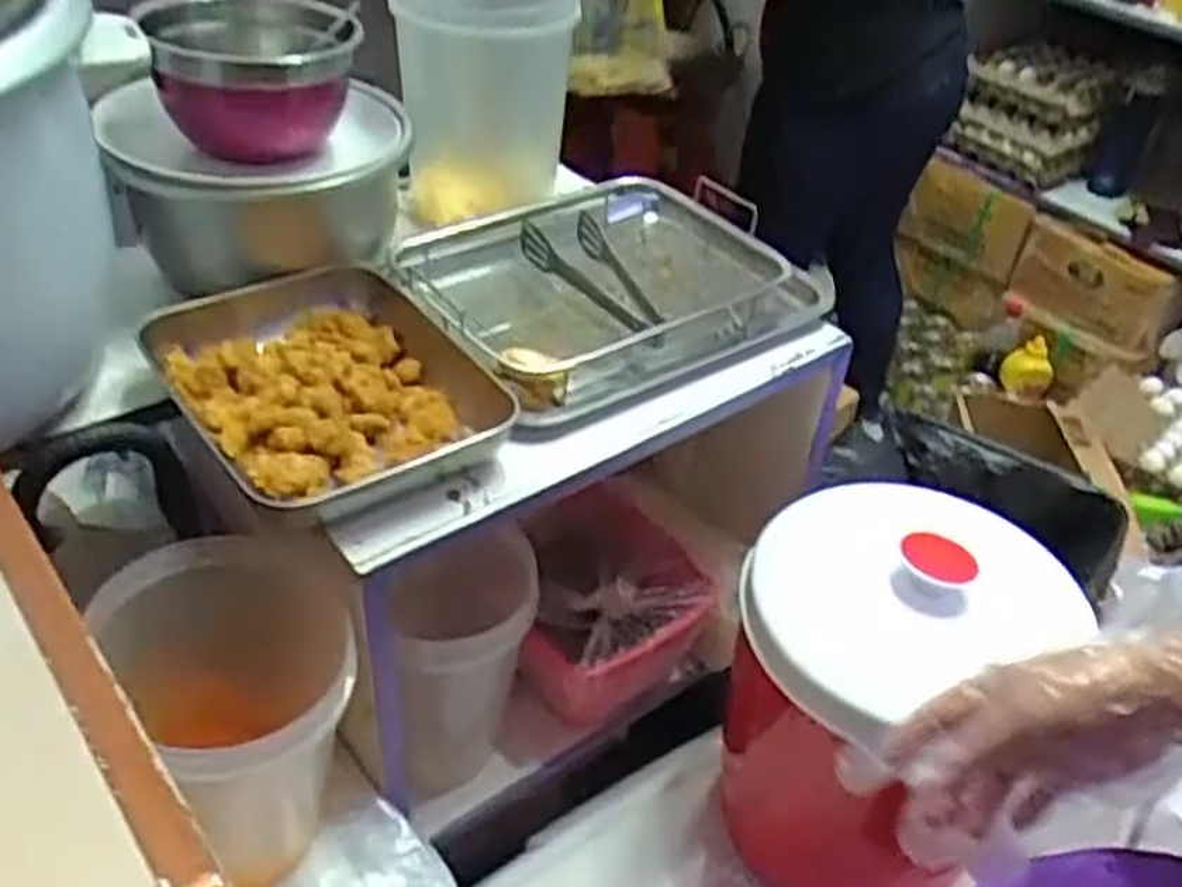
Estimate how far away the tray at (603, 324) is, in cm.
90.2
